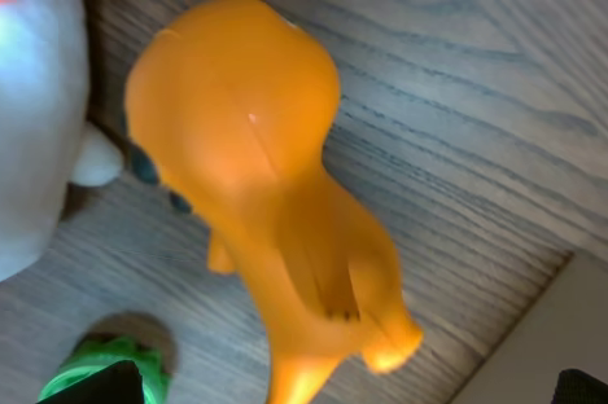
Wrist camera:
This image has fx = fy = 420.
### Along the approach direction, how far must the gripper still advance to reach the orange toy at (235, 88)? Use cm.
Roughly 5.0 centimetres.

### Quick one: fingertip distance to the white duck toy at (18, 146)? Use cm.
Roughly 12.2 centimetres.

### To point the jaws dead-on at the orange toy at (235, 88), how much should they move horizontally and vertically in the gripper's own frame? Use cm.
Left by 3.1 centimetres, up by 5.8 centimetres.

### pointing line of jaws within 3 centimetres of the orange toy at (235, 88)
No.

